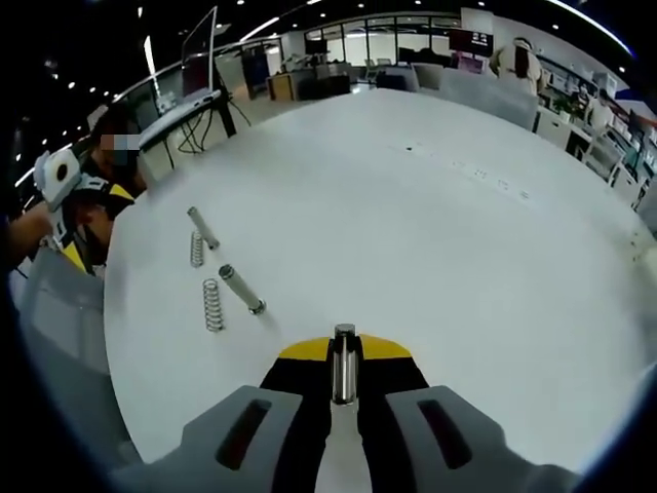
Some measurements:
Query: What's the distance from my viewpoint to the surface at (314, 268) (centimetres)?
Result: 20.1 centimetres
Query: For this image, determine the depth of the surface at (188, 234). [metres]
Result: 0.261 metres
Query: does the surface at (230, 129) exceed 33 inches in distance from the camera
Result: no
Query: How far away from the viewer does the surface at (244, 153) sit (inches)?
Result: 16.8 inches
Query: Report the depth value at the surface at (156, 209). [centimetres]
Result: 33.6 centimetres
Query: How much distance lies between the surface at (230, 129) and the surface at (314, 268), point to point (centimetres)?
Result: 67.0 centimetres
